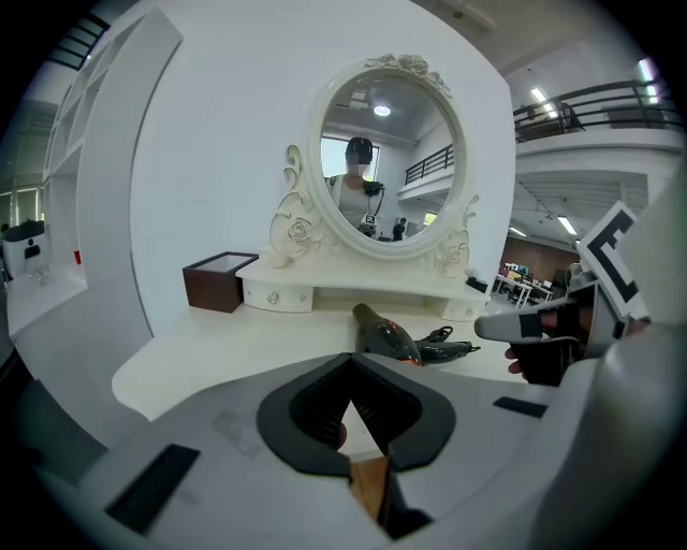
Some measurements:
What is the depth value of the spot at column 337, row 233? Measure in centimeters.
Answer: 43.4
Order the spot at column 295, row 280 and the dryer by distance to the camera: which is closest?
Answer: dryer
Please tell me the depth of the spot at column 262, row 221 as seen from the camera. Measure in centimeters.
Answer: 44.7
